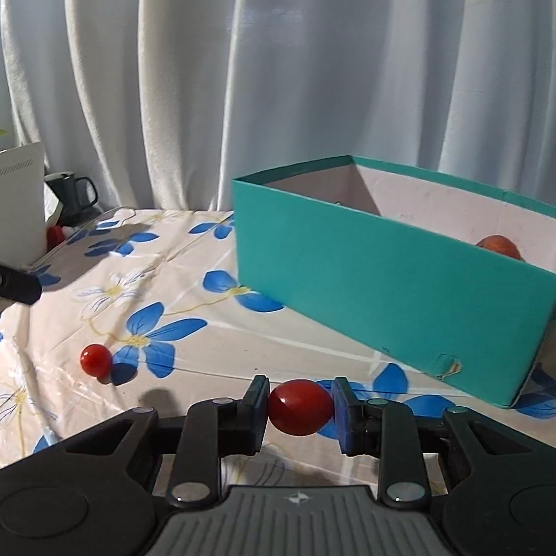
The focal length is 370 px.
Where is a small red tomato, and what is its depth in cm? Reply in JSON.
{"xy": [300, 407], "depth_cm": 11.8}
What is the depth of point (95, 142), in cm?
51.3
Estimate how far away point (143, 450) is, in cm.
7.1
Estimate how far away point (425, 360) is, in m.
0.256
